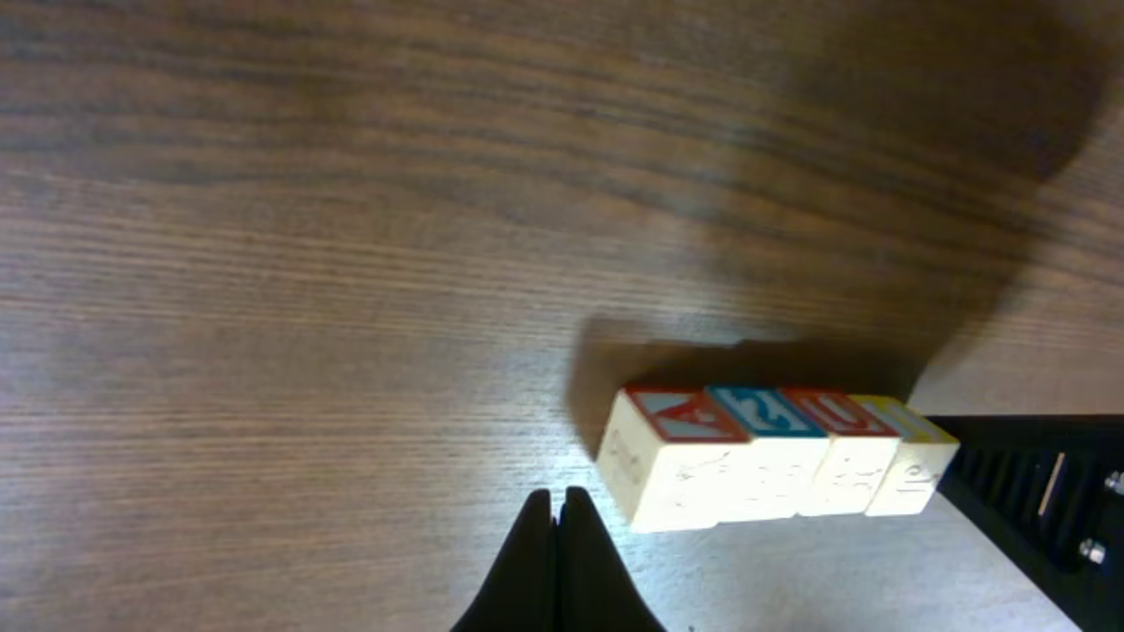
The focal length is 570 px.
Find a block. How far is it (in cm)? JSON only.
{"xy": [931, 446], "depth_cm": 19.1}
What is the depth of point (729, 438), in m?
0.162
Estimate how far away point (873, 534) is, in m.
0.258
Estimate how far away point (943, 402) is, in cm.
23.4
